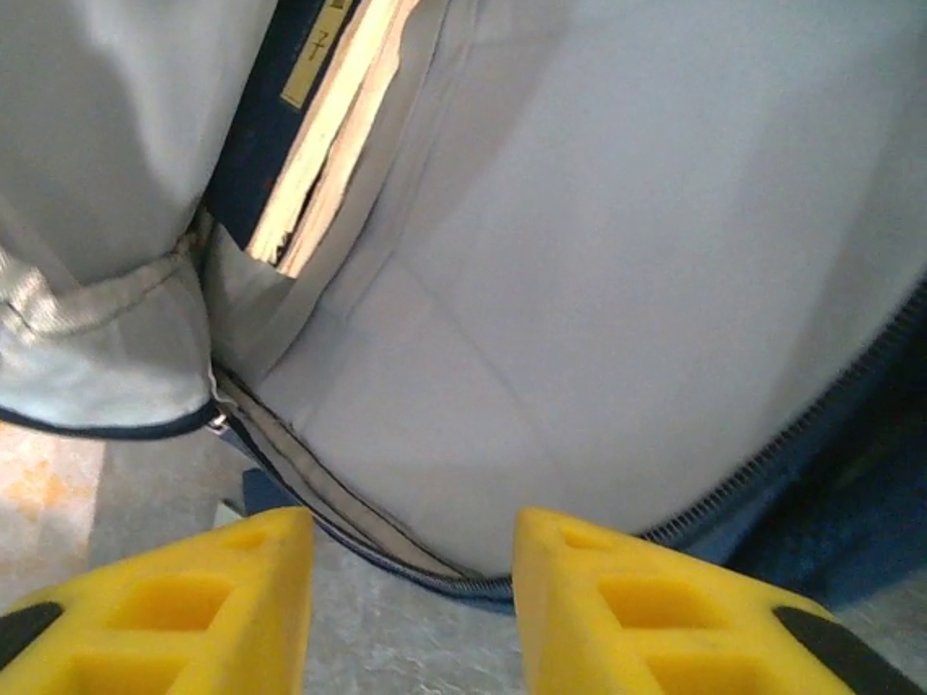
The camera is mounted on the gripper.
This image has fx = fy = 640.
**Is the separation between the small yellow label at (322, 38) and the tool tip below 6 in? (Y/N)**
N

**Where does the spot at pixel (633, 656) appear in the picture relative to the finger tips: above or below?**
below

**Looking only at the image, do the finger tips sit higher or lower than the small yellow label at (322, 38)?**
lower

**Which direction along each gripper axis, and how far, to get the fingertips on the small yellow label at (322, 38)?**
1.7 in left / 2.0 in up / 10.2 in forward

